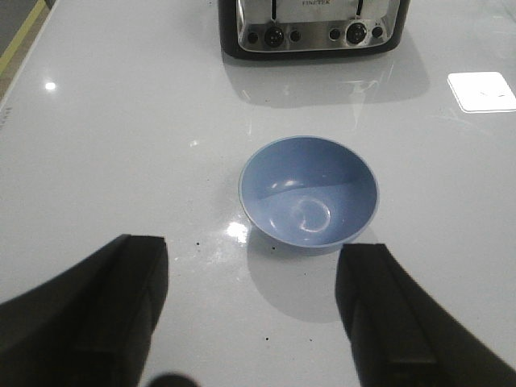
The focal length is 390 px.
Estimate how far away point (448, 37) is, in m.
0.62
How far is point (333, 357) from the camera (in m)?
0.34
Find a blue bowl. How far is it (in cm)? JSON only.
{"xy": [309, 193], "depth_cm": 43.6}
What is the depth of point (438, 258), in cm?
39.1
